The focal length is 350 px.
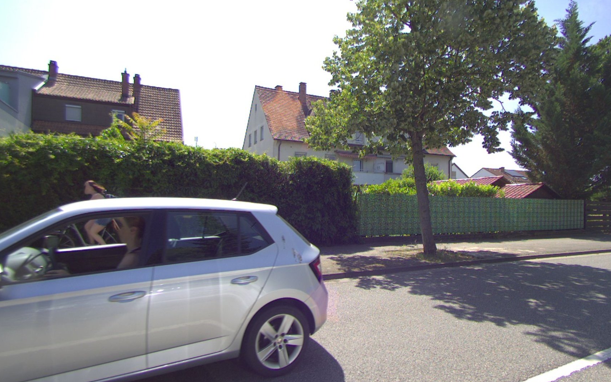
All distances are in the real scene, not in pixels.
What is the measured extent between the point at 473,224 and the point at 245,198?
9912mm

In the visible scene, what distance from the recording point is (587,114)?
16.4 m

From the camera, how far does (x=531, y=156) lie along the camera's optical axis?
17.3 m

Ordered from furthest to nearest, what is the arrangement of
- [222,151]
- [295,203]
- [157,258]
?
[295,203] > [222,151] > [157,258]

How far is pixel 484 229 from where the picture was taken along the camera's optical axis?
48.4ft

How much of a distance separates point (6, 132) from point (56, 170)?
18.2 m

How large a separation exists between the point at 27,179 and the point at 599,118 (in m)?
21.1

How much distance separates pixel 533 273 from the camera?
755 centimetres

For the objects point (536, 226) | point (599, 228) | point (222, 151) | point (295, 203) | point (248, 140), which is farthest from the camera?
point (248, 140)

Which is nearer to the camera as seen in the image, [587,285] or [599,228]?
[587,285]

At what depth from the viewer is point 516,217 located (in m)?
15.7

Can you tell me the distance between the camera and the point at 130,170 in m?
8.39

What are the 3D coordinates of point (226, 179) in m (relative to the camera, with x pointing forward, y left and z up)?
(9.47, 2.10, 0.29)

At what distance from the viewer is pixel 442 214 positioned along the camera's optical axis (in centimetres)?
1369

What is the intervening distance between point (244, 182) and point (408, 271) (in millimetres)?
4919

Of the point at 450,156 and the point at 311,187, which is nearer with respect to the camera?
the point at 311,187

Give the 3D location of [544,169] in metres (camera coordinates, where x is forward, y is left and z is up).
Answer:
(17.05, -11.75, 1.03)

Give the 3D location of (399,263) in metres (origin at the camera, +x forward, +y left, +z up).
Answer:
(8.46, -2.28, -1.68)

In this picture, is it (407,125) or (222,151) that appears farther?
(222,151)

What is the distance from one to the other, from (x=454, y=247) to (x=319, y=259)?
9.35 metres

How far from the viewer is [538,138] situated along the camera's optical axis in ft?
55.8

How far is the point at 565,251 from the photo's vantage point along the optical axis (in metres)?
10.7

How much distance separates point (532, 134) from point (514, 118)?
9322 millimetres
